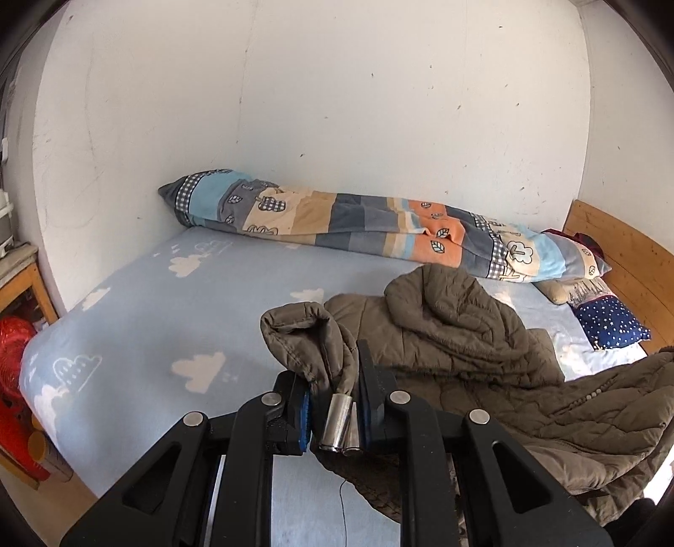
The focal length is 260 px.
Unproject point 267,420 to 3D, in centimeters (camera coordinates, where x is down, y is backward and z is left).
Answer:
(4.4, -7.1, 2.1)

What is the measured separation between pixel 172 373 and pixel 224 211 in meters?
0.594

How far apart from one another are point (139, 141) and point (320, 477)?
956 mm

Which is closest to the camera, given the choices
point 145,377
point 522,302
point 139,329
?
point 145,377

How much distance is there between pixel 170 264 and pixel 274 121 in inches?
34.97

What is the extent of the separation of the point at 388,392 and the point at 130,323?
561mm

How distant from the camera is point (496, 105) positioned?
2.889 ft

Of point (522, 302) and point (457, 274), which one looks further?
point (522, 302)

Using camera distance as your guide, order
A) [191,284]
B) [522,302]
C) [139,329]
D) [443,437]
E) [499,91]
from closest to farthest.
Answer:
[443,437]
[139,329]
[191,284]
[522,302]
[499,91]

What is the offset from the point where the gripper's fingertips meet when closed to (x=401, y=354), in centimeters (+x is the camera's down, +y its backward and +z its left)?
(7.6, -24.4, -10.1)

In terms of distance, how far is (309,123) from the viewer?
1.089m

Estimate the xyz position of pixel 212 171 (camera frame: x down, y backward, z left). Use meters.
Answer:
(-0.464, -0.940, 0.513)

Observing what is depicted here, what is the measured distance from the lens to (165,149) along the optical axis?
2.273 ft

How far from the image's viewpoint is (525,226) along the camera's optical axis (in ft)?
3.806

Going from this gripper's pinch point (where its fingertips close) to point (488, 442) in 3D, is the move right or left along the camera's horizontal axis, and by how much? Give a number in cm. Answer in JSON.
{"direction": "right", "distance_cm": 4.4}

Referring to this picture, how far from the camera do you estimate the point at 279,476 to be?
253mm

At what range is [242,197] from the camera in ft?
2.620

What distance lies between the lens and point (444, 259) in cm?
81.2

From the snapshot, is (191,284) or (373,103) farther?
(373,103)

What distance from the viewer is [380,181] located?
46.64 inches

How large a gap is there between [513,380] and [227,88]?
1501mm

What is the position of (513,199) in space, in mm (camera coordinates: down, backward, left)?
(-441, -1106, -966)

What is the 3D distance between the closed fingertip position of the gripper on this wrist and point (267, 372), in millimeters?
314

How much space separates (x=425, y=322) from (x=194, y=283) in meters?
0.537

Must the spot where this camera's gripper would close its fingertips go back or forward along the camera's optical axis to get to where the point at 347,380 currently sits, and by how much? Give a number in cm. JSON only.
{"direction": "back", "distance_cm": 3.7}

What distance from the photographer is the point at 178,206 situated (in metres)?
0.781

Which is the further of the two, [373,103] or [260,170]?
[260,170]
